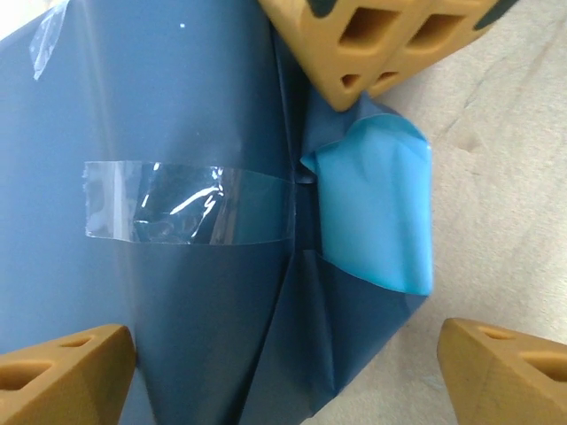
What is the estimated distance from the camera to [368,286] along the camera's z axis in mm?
95

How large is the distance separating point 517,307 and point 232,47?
115 mm

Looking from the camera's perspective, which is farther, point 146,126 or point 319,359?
point 319,359

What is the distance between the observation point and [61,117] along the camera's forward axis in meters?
0.13

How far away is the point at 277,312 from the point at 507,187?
87mm

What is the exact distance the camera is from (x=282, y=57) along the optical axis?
99mm

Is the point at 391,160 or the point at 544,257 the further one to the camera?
the point at 544,257

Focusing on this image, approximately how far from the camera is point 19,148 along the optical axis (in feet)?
0.47

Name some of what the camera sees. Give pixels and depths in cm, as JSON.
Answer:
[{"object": "paper", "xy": [177, 97], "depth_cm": 8.2}]

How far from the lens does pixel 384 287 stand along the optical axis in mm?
91

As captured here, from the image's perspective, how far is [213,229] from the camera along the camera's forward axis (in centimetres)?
8.5

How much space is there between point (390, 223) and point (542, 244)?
5.9cm

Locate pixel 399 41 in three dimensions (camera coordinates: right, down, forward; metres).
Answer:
(0.025, -0.036, 0.073)

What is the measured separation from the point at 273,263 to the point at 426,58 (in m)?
0.07

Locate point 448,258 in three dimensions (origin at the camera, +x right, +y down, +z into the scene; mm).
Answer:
(60, 17, 122)

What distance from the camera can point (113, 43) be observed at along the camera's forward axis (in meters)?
0.08

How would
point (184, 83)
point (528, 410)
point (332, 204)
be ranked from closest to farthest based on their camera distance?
point (528, 410) < point (184, 83) < point (332, 204)

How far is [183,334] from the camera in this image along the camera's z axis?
3.36 inches
